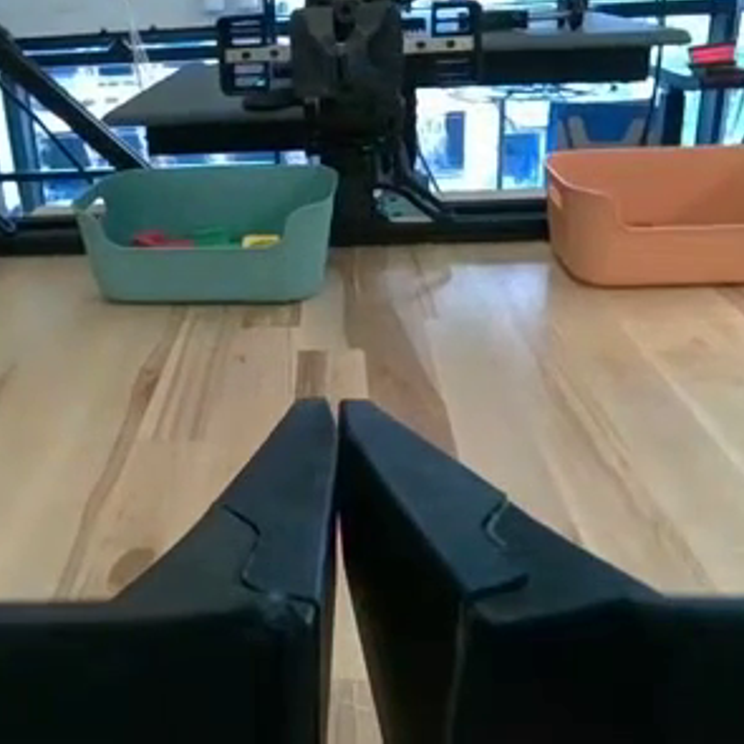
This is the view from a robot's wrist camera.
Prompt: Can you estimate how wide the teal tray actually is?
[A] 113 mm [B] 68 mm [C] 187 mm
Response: C

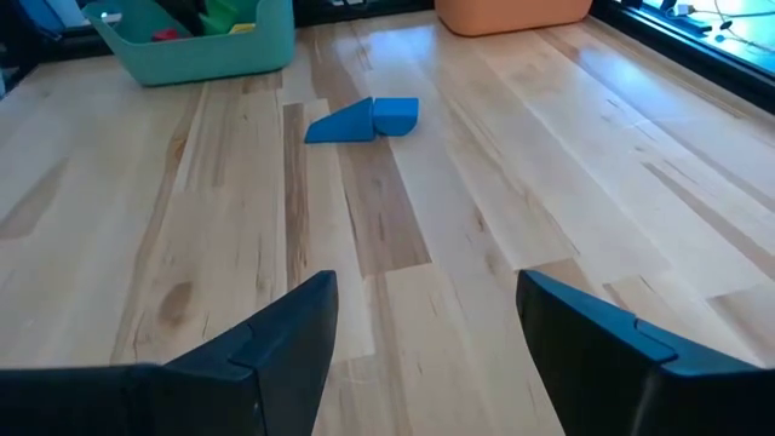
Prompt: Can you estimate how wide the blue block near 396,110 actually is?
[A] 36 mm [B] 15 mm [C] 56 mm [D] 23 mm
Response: A

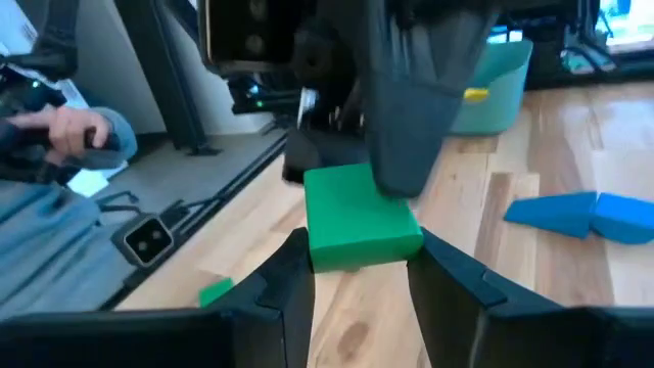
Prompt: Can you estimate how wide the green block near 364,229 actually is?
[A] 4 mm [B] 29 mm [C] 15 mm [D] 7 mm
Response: B

